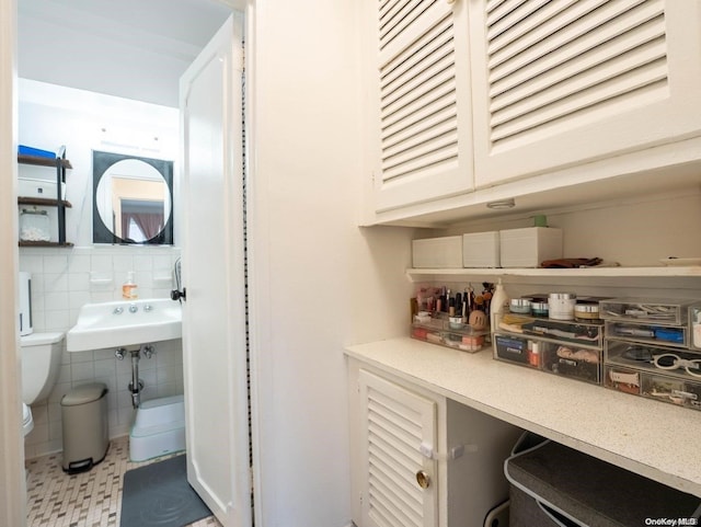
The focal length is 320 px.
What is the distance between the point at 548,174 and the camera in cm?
78

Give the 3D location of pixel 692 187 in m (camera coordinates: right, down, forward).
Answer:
(0.90, -0.20, 0.84)

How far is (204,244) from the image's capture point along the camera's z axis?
1430mm

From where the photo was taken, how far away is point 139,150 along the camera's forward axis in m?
2.24

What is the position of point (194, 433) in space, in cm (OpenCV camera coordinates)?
(-76, 83, 157)

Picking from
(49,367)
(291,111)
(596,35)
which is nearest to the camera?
(596,35)

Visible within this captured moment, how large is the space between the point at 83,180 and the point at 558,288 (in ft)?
8.89

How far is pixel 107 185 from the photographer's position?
213 cm

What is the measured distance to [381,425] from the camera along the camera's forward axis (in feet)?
3.59

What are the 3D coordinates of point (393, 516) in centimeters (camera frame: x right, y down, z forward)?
(14, 82, 104)

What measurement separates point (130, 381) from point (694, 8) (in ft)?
9.39

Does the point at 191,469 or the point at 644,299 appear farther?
the point at 191,469

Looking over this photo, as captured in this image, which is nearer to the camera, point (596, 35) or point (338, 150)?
point (596, 35)

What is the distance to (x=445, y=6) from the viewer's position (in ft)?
3.14

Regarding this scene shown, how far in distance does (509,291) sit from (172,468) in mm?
1975

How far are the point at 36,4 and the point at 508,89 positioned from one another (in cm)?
187

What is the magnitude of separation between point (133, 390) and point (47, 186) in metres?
1.34

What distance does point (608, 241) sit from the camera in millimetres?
1012

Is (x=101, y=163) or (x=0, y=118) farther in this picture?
(x=101, y=163)

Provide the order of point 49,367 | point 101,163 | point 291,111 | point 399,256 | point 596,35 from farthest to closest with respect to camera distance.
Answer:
point 101,163, point 49,367, point 399,256, point 291,111, point 596,35

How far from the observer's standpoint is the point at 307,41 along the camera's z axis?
1.20 m

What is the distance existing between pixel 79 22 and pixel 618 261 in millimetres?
2314

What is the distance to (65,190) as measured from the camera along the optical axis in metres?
2.00
